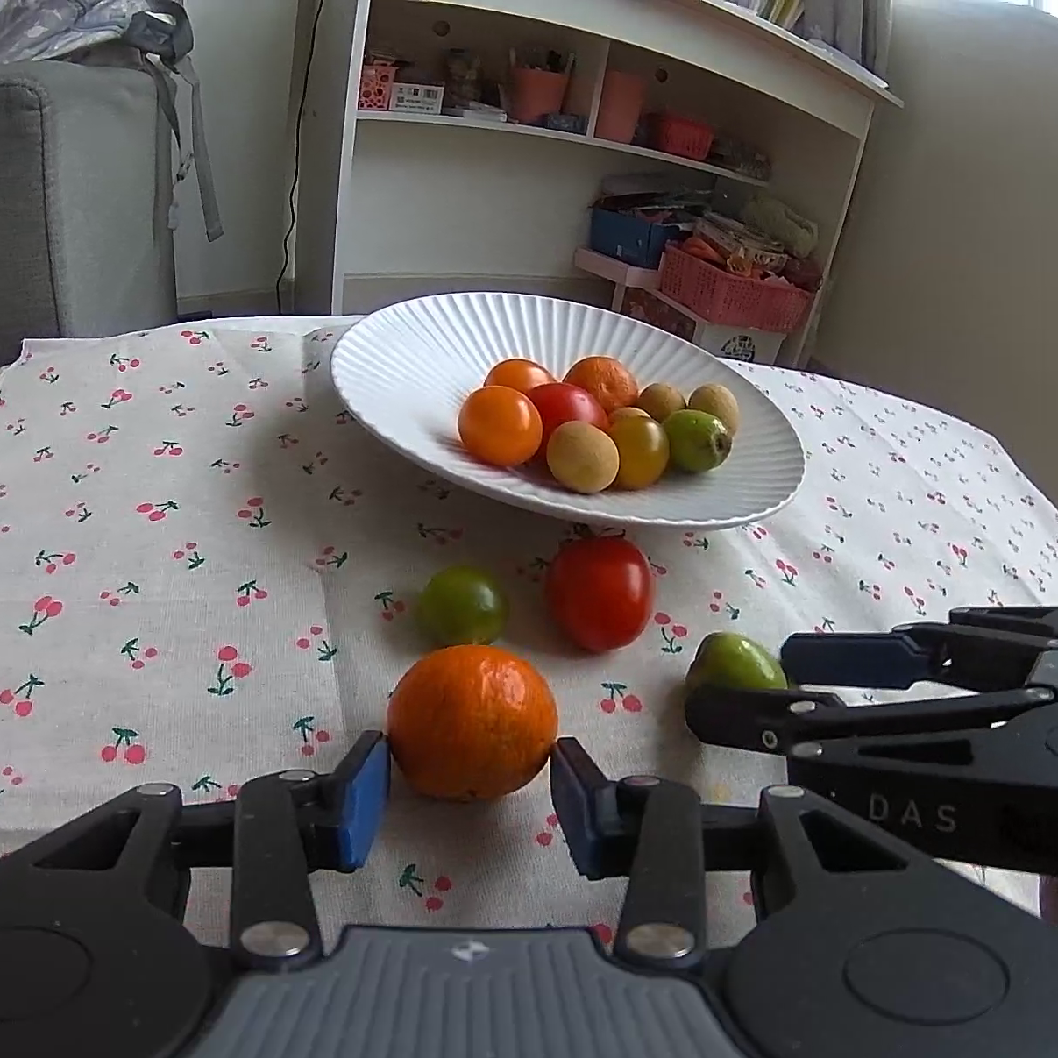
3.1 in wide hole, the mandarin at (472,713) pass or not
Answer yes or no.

Yes.

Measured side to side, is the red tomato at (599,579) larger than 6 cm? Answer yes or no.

No.

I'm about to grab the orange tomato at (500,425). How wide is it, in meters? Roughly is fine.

0.03 m.

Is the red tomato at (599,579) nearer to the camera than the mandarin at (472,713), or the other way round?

The mandarin.

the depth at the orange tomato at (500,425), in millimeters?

235 mm.

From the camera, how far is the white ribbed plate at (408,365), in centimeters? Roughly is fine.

28 cm.

